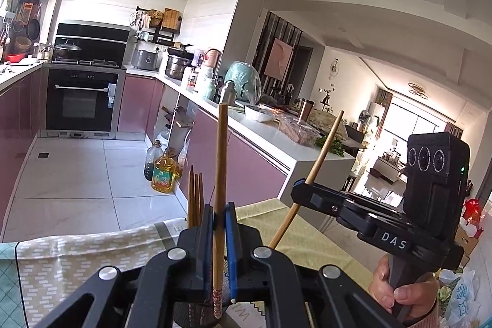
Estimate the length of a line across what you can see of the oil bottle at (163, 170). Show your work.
Physical size ≈ 35.3 cm
Edge pixels: (161, 192), (167, 148)
Size in the image = √((167 - 161)² + (192 - 148)²) = 44 px
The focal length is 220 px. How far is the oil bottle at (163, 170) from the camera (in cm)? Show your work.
Depth = focal length · physical size / size in the image = 220 · 35.3 / 44 = 176.5 cm
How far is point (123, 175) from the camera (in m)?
1.77
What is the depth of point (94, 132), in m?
2.14
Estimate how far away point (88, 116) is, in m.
2.04
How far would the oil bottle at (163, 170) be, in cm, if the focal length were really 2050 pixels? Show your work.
Depth = focal length · physical size / size in the image = 2050 · 35.3 / 44 = 1644.7 cm
